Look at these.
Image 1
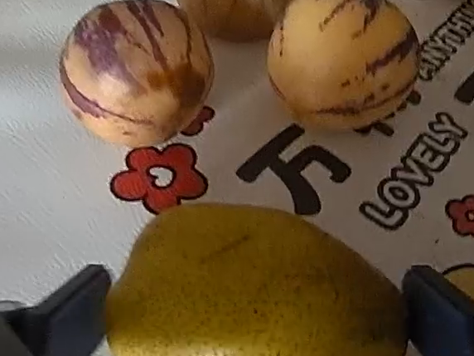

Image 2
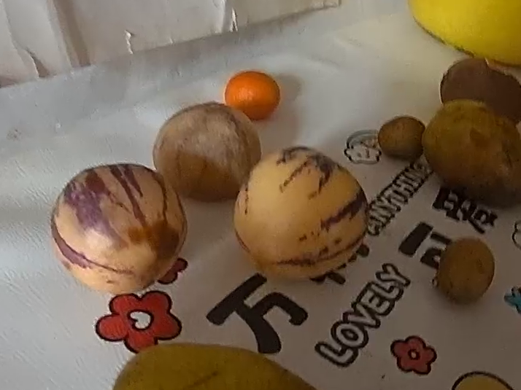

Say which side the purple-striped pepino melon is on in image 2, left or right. left
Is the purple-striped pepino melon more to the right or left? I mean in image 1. left
